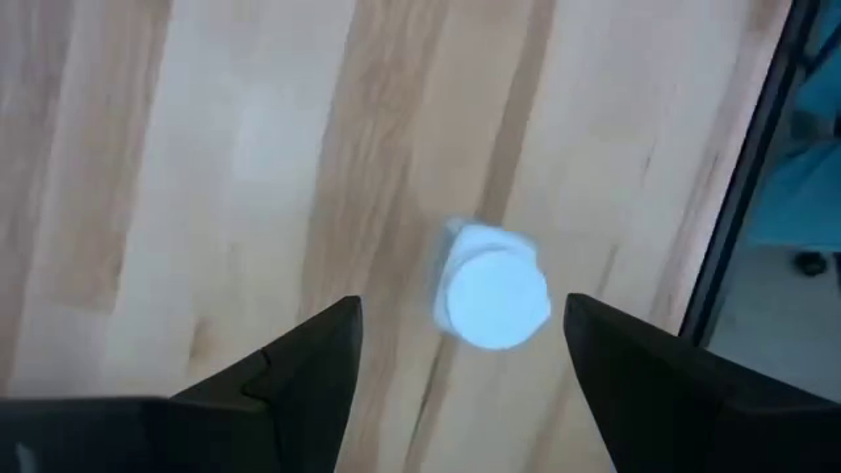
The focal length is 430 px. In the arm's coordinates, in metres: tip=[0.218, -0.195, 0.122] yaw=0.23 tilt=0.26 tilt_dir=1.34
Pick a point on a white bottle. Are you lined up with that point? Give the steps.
White bottle: pixel (494, 292)
Spot straight below the gripper: (416, 247)
Gap right in the picture ≈ 0.021 m
Gap up in the picture ≈ -0.006 m
Picture right, in the arm's axes = (cos(yaw), sin(yaw)) = (cos(0.23), sin(0.23)) = (0.974, 0.228)
Picture up, in the arm's axes = (-sin(yaw), cos(yaw)) = (-0.228, 0.974)
Move = gap right * picture right + gap up * picture up = 0.021 * (0.974, 0.228) + (-0.006) * (-0.228, 0.974) = (0.022, -0.001) m
New position = tip + move = (0.218, -0.195) + (0.022, -0.001) = (0.240, -0.196) m
Length of the move = sqrt(0.022^2 + (-0.001)^2) = 0.022 m
Lined up (within 0.02 m)? 0.022 >= 0.02, so no
